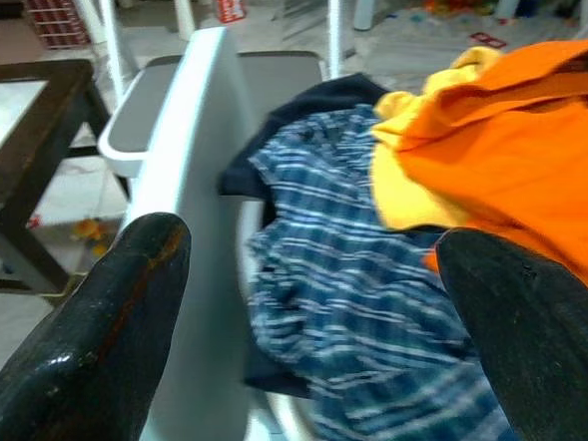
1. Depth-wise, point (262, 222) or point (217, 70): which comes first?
Point (262, 222)
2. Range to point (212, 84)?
0.325m
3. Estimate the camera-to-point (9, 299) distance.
0.928m
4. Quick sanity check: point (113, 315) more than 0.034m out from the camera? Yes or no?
Yes
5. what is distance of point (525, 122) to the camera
0.244m
